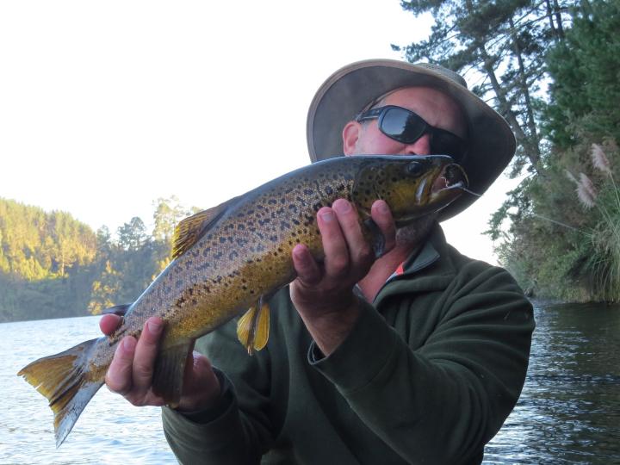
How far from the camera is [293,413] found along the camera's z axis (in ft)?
9.12

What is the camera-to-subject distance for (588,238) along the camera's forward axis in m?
20.2

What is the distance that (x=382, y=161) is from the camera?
2104 mm

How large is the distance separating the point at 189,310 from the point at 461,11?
2965 cm

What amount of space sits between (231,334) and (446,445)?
1.19 m

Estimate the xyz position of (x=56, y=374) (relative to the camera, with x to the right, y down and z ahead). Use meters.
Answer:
(-0.89, 0.50, 2.27)

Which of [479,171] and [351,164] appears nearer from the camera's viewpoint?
[351,164]

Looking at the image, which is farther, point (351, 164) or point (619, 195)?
point (619, 195)

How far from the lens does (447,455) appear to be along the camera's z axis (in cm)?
223

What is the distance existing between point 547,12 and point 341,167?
29.9 meters

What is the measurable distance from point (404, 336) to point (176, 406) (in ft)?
3.29

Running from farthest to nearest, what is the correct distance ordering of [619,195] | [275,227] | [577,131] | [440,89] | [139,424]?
[577,131]
[619,195]
[139,424]
[440,89]
[275,227]

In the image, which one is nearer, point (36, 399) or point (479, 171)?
point (479, 171)

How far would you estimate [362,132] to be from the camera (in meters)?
3.41

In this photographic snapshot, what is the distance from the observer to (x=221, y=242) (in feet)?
7.00

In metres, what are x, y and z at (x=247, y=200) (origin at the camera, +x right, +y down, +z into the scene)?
(-0.20, -0.11, 2.12)

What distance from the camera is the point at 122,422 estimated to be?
10.8 m

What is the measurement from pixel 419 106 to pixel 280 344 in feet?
4.84

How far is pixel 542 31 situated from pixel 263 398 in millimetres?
30347

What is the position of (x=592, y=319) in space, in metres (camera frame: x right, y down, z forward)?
(6.70, 2.05, 15.36)

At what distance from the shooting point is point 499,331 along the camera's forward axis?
2580mm

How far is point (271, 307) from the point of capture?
9.89ft

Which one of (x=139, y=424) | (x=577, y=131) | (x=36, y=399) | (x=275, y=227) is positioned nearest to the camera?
(x=275, y=227)
